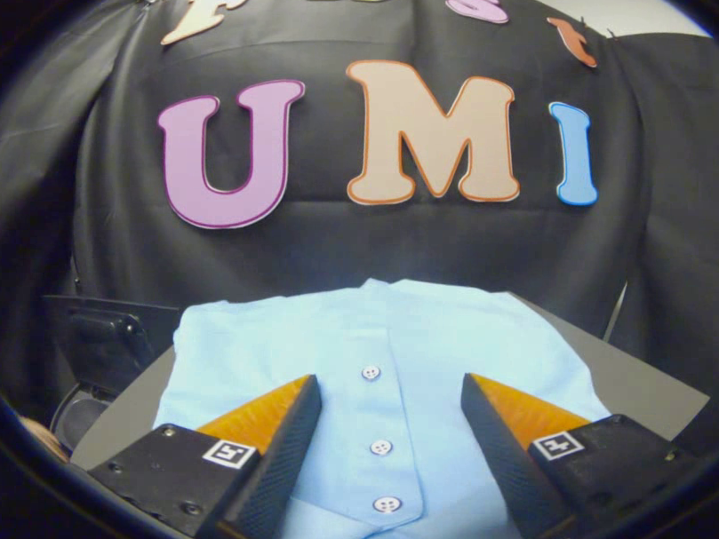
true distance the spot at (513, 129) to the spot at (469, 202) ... 0.198m
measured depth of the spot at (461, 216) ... 0.499m
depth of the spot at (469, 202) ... 0.490m
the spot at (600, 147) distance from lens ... 0.457m
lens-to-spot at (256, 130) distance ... 0.425m
